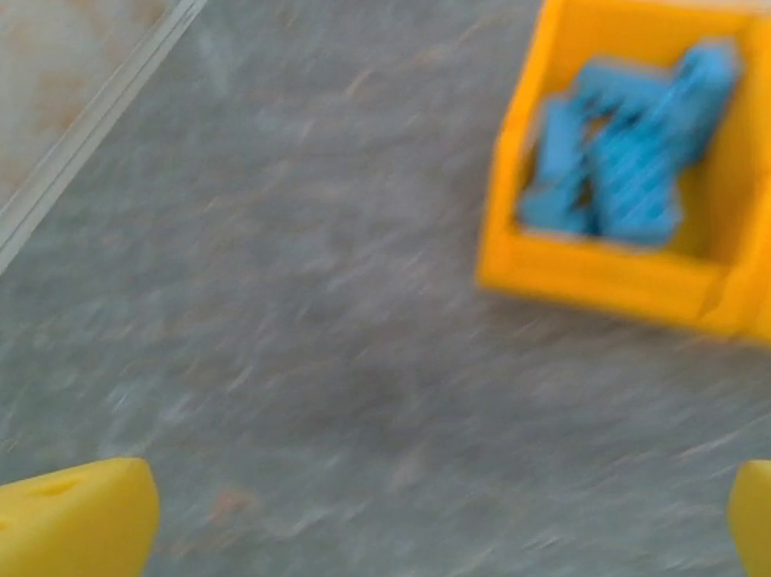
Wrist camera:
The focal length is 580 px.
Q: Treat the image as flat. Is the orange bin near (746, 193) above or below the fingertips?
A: above
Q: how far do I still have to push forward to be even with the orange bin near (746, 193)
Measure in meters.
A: 0.190
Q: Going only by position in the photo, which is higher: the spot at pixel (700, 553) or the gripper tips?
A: the gripper tips
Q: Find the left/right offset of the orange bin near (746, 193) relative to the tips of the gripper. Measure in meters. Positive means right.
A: 0.141
